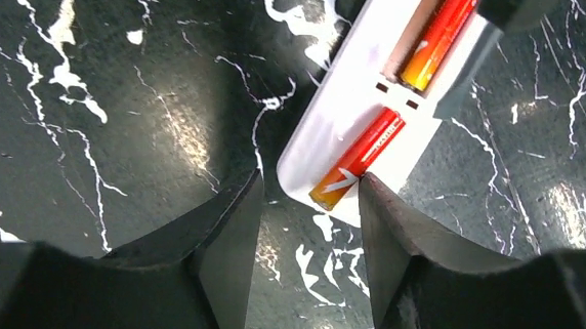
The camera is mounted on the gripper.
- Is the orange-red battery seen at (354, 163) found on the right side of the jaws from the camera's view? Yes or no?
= Yes
